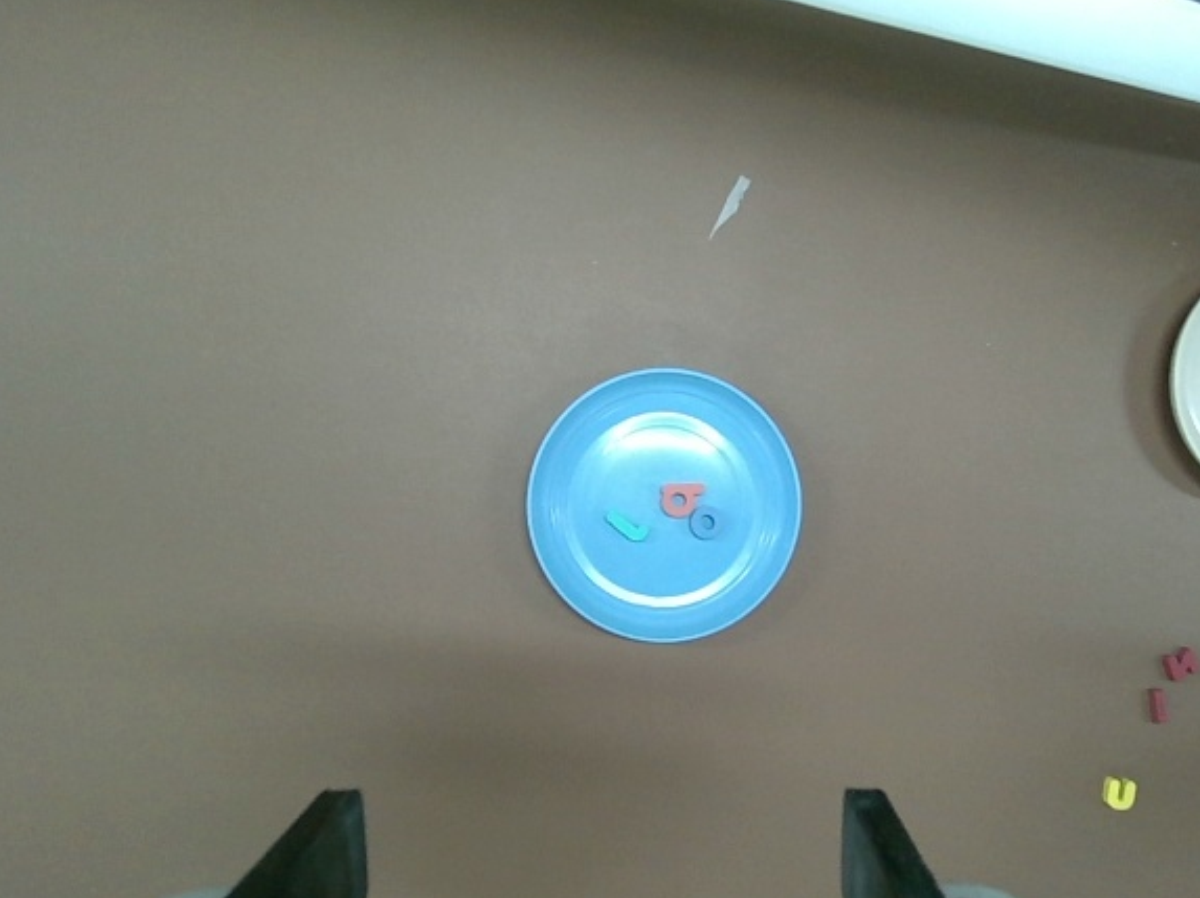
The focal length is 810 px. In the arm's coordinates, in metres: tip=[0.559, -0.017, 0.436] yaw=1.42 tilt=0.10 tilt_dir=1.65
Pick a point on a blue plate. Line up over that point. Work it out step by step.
Blue plate: at (662, 501)
Spot straight below the gripper: (586, 549)
Error right in the picture ~ 0.058 m
Error up in the picture ~ 0.034 m
Picture right, in the arm's axes = (cos(yaw), sin(yaw)) = (cos(1.42), sin(1.42)) = (0.150, 0.989)
Picture up, in the arm's axes = (-sin(yaw), cos(yaw)) = (-0.989, 0.150)
Move = error right * picture right + error up * picture up = 0.058 * (0.150, 0.989) + 0.034 * (-0.989, 0.150) = (-0.025, 0.062) m
Goal = tip + move = (0.559, -0.017) + (-0.025, 0.062) = (0.534, 0.045) m
Distance to move = sqrt((-0.025)**2 + 0.062**2) = 0.067 m
Lined up to begin with (within 0.02 m)? 0.067 >= 0.02, so no
